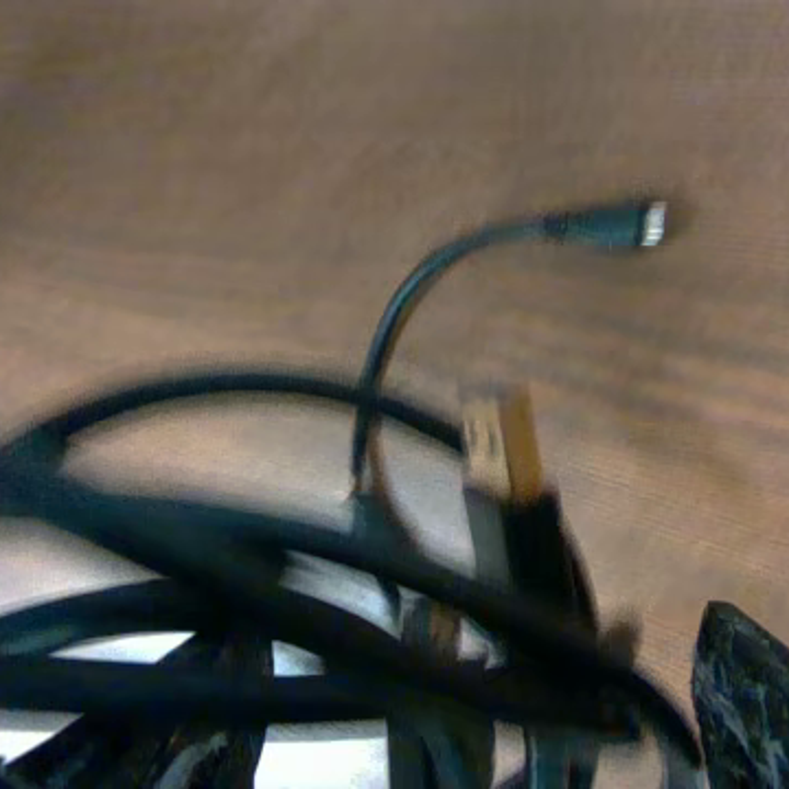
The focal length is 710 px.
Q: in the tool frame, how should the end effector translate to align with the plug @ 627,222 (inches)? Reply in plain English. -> Lining up the fingers on the plug @ 627,222 means moving them 1.9 in to the right and 0.9 in up.
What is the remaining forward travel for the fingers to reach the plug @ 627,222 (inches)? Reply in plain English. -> The gripper's remaining advance to be level with the plug @ 627,222 is 6.8 in.
